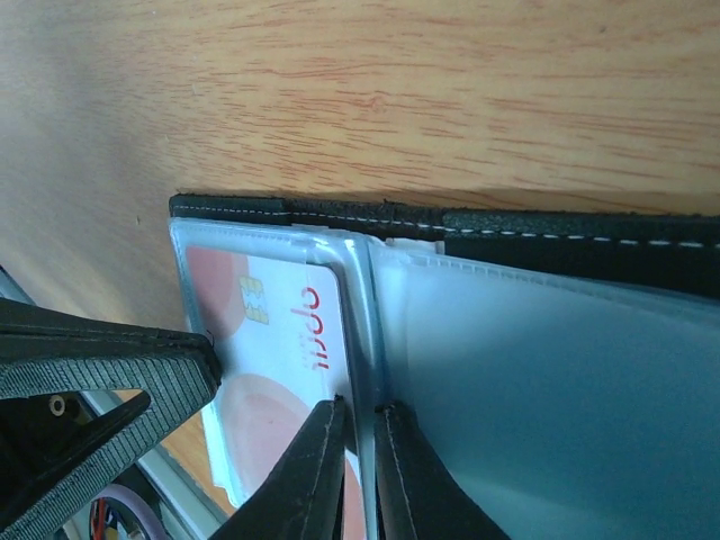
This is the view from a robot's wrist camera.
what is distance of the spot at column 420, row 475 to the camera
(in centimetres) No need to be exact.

6 cm

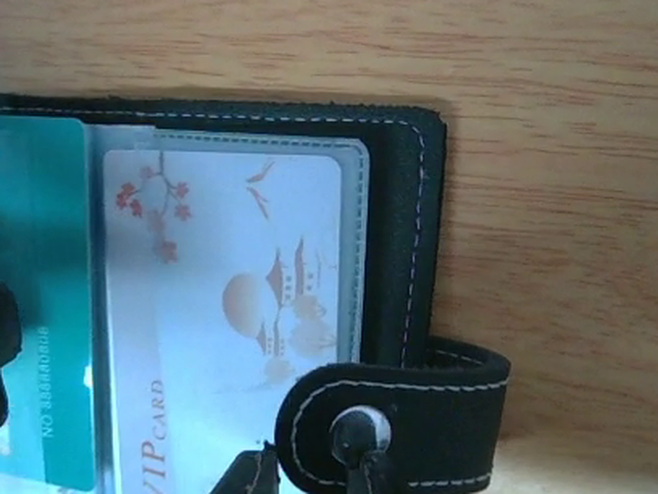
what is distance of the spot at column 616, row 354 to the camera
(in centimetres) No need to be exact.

11 cm

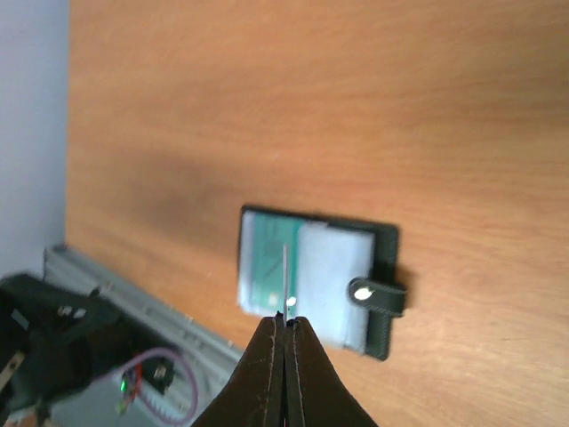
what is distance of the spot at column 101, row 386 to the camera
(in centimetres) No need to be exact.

56 cm

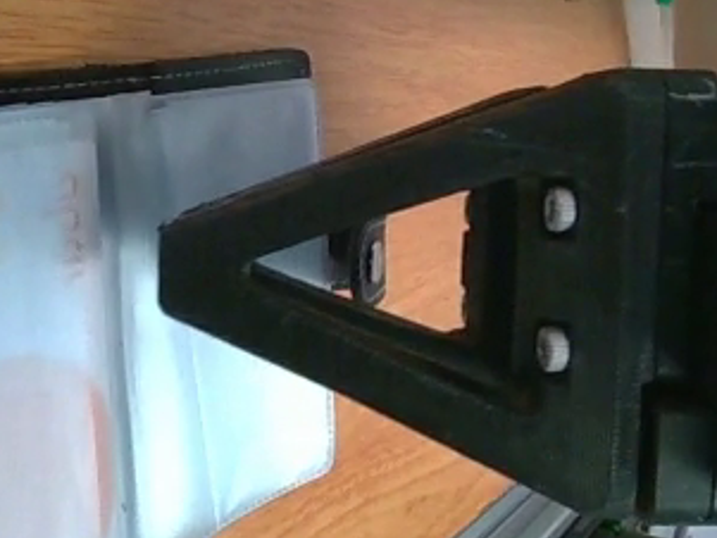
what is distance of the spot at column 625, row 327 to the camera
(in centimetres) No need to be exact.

13 cm

